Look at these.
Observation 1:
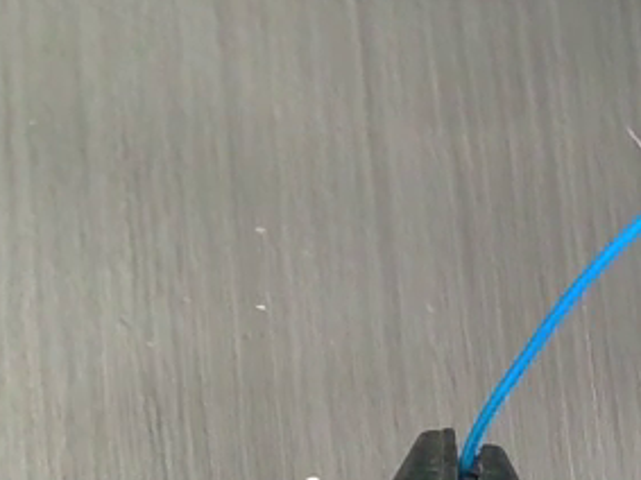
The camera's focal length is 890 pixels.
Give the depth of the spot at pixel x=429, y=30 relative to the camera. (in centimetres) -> The spot at pixel x=429, y=30 lies at roughly 44.3 cm from the camera.
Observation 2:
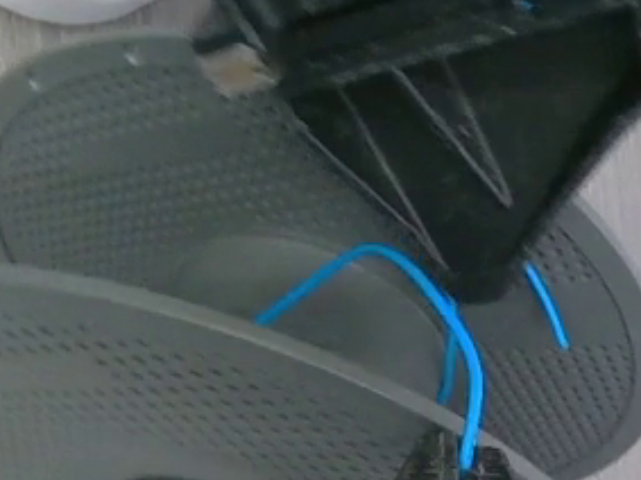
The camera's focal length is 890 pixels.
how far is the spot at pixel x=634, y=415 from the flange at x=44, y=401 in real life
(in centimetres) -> As the crow flies, the flange at x=44, y=401 to the spot at pixel x=634, y=415 is 14.5 cm.
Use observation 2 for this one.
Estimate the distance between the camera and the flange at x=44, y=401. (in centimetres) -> By my estimate, the flange at x=44, y=401 is 18.4 cm from the camera.
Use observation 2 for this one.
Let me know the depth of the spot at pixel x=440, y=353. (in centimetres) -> The scene depth at the spot at pixel x=440, y=353 is 21.9 cm.
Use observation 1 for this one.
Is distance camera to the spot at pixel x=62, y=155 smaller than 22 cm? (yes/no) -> no
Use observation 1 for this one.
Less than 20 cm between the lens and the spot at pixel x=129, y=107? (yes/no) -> no
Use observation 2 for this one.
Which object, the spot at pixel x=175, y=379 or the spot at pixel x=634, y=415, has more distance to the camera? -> Depth comparison of the spot at pixel x=175, y=379 and the spot at pixel x=634, y=415: the farther is the spot at pixel x=634, y=415.
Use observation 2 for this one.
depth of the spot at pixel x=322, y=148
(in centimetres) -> The distance between the camera and the spot at pixel x=322, y=148 comes out to 17.2 cm.
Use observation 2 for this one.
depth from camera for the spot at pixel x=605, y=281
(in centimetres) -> From where the picture was taken, the spot at pixel x=605, y=281 is about 19.6 cm away.
